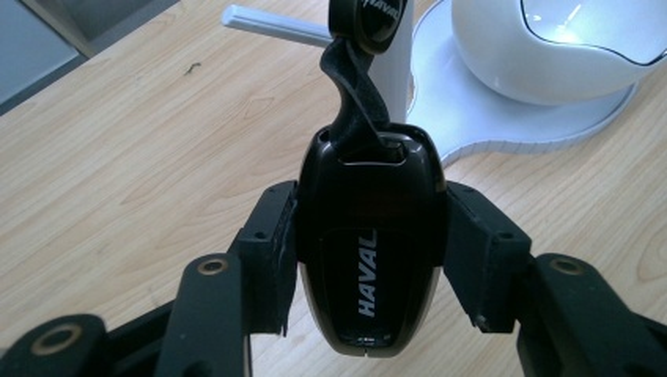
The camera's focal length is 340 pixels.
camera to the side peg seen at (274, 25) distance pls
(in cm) roughly 11.8 centimetres
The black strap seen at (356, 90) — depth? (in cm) roughly 8.3 centimetres
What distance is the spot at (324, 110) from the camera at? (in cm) roughly 28.8 centimetres
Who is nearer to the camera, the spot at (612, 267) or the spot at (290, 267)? the spot at (290, 267)
